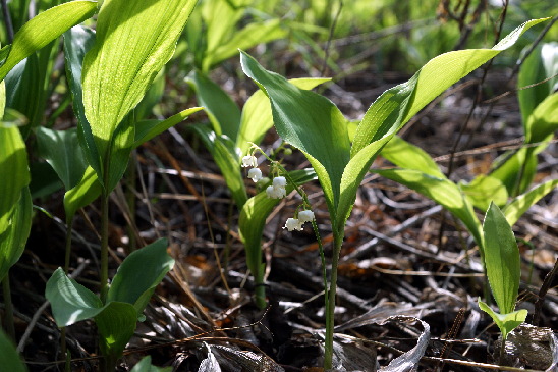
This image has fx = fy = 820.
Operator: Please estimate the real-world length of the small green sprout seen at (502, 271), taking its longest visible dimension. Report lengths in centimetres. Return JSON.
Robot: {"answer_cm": 8.1}
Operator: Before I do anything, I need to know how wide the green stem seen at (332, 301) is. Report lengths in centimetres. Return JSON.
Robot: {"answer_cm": 0.5}
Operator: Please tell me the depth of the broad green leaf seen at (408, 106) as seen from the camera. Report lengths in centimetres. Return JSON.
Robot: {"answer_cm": 42.4}
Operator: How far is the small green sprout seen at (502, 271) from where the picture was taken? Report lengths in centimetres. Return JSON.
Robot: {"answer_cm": 45.5}
